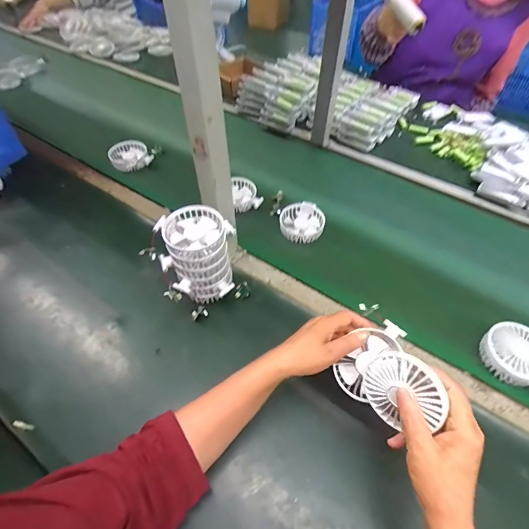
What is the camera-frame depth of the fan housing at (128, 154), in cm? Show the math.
Edge pixels: (107, 156), (154, 156)
True size parallel to the image plane ≈ 12.0 cm
Size in pixels = 154 − 107 = 47 px
Focal length ≈ 350 px
Depth = focal length × true size ÷ size in pixels = 350 × 12.0 ÷ 47 = 89.4 cm
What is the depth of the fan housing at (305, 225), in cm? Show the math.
Edge pixels: (278, 221), (325, 221)
True size parallel to the image plane ≈ 9.8 cm
Size in pixels = 325 − 278 = 47 px
Depth = focal length × true size ÷ size in pixels = 350 × 9.8 ÷ 47 = 73.0 cm
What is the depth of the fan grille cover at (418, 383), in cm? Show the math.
Edge pixels: (363, 391), (446, 391)
True size parallel to the image plane ≈ 8.7 cm
Size in pixels = 446 − 363 = 83 px
Depth = focal length × true size ÷ size in pixels = 350 × 8.7 ÷ 83 = 36.7 cm
